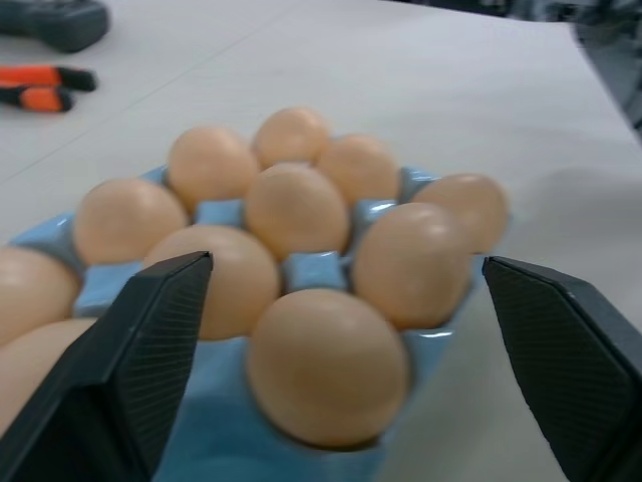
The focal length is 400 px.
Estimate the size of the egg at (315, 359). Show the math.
Actual size ~ 4.1 cm
Opposite edges: (262, 316), (390, 419)
Size in pixels = sqrt((390 - 262)**2 + (419 - 316)**2) = 164 px
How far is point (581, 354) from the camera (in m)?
0.065
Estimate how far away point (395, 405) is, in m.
0.098
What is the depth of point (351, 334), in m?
0.094
